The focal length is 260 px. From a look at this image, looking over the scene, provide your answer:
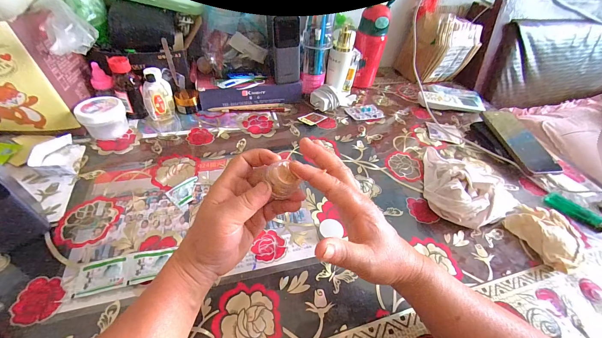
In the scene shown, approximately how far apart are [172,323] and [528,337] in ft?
0.988

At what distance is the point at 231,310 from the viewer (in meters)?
0.287

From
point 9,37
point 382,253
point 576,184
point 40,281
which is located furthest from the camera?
point 576,184

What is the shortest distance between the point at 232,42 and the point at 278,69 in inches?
3.85

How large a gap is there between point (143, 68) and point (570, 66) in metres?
1.137

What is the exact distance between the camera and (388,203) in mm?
414

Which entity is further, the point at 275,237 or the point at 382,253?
the point at 275,237

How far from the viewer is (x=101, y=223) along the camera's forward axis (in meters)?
0.340

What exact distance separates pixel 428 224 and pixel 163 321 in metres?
0.356

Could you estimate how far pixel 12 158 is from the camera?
38.8 cm

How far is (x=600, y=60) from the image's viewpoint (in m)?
0.804

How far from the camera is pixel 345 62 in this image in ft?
1.853

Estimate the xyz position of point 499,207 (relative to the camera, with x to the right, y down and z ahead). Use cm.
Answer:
(30.2, 5.8, 39.4)

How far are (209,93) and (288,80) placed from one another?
0.161 metres

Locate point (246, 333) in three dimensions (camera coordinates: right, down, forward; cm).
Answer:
(-5.7, 17.3, 27.2)

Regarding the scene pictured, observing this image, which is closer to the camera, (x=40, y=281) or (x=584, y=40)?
(x=40, y=281)

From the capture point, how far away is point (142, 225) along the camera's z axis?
1.139ft

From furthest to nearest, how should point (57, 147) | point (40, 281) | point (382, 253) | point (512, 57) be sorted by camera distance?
point (512, 57)
point (57, 147)
point (40, 281)
point (382, 253)

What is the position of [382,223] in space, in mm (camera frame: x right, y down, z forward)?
(74, 50, 236)

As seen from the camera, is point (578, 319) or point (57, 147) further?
point (57, 147)

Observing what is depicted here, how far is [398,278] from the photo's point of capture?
22.7cm

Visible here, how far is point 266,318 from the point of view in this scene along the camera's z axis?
284 millimetres

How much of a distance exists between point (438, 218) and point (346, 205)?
244 millimetres
